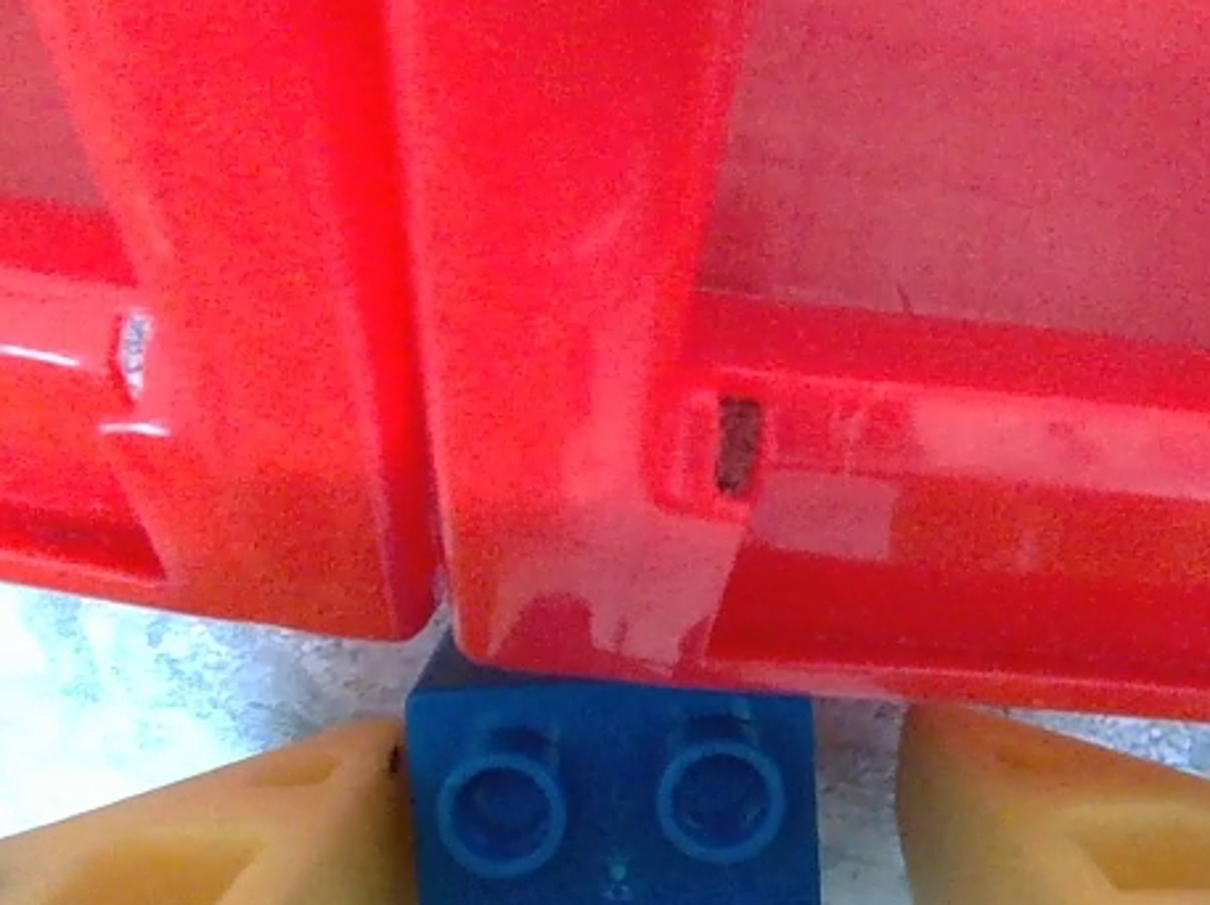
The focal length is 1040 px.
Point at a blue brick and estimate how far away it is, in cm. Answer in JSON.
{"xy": [612, 848], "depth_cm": 8.0}
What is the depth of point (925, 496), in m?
0.055
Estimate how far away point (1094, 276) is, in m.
0.099
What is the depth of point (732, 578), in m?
0.060
